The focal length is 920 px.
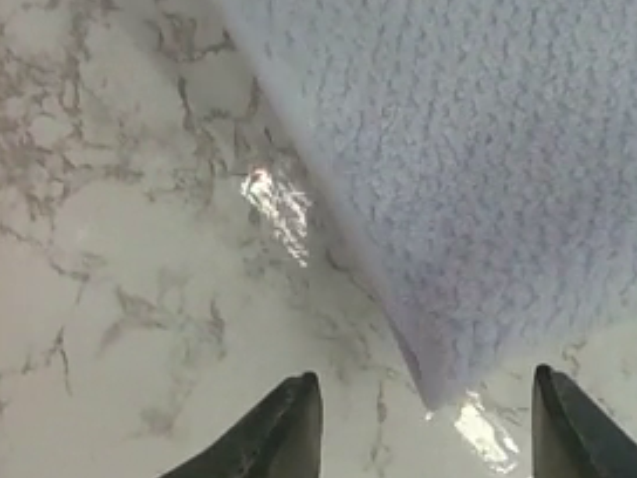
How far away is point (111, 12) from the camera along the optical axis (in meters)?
0.209

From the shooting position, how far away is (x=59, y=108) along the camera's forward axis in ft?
0.706

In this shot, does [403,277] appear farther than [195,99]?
No

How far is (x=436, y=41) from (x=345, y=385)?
86 mm

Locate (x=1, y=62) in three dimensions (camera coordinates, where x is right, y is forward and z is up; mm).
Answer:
(-69, 214, 39)

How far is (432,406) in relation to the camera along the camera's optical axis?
18.7 cm

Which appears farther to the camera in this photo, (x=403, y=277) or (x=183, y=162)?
(x=183, y=162)

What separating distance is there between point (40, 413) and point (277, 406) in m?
0.122

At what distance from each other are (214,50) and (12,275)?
0.072 m

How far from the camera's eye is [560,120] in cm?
18.4

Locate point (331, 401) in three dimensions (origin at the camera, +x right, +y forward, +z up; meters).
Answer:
(0.003, 0.225, -0.040)

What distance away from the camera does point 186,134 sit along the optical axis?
214 mm

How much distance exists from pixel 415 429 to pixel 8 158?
0.114m

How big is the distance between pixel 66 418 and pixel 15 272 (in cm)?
3.8

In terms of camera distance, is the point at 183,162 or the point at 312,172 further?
the point at 183,162

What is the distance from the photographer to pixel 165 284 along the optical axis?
0.728 feet

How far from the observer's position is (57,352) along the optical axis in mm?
229

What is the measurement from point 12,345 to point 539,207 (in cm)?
13.1

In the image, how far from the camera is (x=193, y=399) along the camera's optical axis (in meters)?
0.228

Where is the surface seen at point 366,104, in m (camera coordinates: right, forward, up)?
(0.010, 0.188, 0.027)

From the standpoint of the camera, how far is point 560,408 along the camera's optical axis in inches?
4.73
